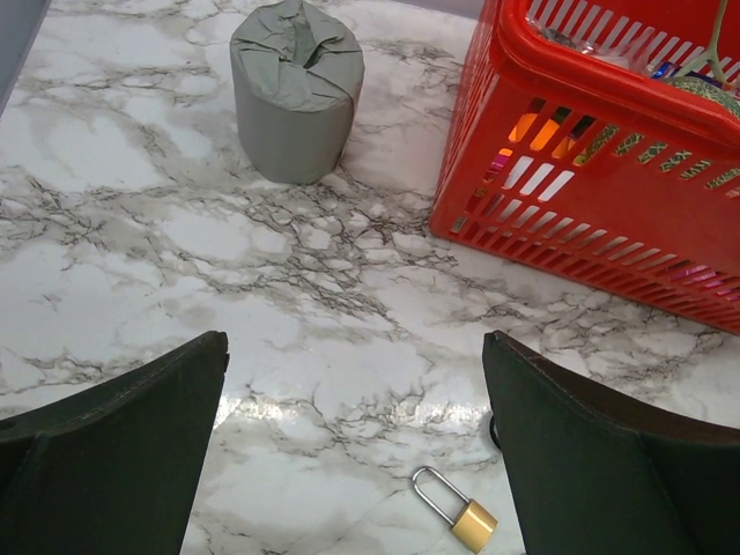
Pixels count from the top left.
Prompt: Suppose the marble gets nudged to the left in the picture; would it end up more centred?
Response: no

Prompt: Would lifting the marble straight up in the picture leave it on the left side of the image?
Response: yes

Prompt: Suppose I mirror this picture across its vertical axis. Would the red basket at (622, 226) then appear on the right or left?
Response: left

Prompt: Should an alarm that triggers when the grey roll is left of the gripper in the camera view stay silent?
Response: no

